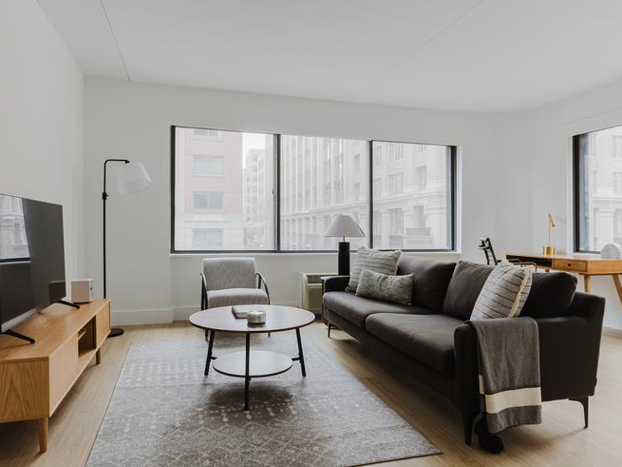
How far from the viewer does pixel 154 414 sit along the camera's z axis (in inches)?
99.3

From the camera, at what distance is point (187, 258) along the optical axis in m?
5.12

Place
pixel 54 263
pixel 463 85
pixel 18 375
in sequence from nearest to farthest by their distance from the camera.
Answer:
pixel 18 375 → pixel 54 263 → pixel 463 85

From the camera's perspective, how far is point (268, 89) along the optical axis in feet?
17.0

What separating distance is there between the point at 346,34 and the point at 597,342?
9.68 feet

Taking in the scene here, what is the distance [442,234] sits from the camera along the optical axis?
6.31m

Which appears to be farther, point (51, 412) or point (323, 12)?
point (323, 12)

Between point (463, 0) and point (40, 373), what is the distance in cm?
352

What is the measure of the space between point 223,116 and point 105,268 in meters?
2.18

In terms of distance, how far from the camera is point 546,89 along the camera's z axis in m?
5.23

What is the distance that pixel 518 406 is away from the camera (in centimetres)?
220

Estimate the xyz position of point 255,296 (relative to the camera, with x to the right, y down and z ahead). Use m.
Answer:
(-0.53, 0.61, 4.23)

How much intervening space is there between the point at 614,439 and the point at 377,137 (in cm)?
434

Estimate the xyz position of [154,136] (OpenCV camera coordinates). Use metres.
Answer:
(-1.77, -1.09, 4.94)

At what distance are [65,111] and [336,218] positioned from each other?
2863mm

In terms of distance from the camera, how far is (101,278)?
471 cm

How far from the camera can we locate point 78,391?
2880mm

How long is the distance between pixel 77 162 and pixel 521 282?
4149 mm

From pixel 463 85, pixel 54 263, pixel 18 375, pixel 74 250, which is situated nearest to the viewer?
pixel 18 375

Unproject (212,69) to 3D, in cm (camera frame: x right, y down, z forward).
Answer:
(-103, -169, 454)

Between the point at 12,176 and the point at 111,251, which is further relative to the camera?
the point at 111,251

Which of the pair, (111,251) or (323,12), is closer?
(323,12)

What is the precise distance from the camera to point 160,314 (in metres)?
4.92
